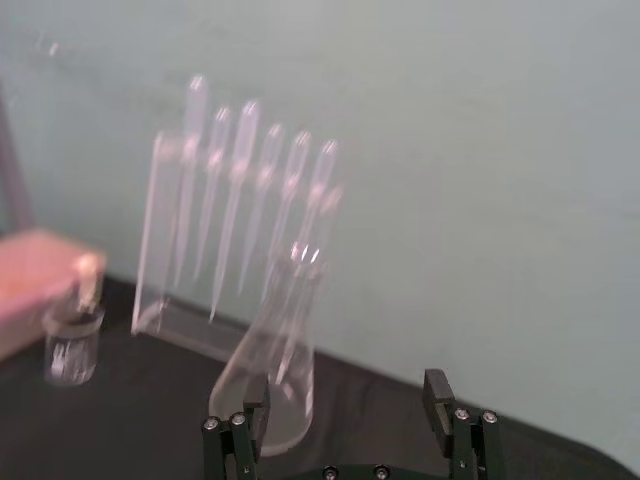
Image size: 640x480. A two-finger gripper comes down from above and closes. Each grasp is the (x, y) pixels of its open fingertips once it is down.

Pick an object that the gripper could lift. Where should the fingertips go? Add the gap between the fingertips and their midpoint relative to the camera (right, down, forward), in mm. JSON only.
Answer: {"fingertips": [[26, 353], [115, 346]], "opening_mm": 61, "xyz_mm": [-202, 84, 314]}

